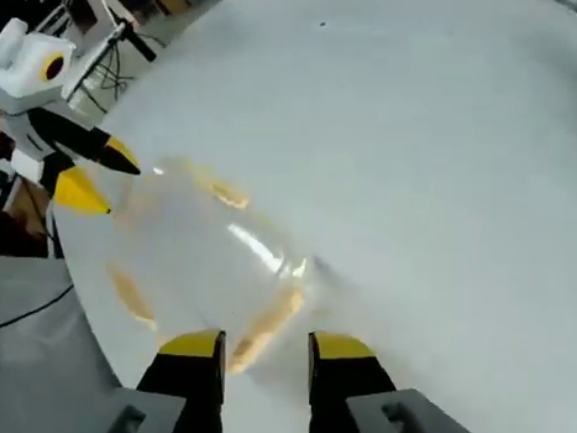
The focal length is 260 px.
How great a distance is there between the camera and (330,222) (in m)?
0.228

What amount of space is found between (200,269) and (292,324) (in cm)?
11.0

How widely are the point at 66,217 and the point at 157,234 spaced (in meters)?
0.351

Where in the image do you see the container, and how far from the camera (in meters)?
(215, 251), 0.254 meters

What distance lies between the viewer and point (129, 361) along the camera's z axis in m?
0.234

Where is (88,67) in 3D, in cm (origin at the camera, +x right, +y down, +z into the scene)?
(-50.0, -39.1, 44.1)

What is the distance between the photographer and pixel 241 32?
0.452 metres

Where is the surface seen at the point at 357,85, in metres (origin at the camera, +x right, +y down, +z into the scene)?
(0.087, -0.157, 0.282)

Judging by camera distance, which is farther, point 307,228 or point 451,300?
point 307,228

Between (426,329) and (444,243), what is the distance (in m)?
0.070

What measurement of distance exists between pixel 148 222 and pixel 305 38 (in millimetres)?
374

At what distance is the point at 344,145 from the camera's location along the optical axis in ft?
0.835

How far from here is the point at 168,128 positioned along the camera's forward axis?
1.242ft

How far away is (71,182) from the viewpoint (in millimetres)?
147

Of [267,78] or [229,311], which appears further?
[267,78]

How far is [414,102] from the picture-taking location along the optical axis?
0.249 m

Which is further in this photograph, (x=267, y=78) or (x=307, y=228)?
(x=267, y=78)

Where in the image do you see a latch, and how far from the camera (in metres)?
(271,325), 0.207 metres

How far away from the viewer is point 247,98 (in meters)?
0.337
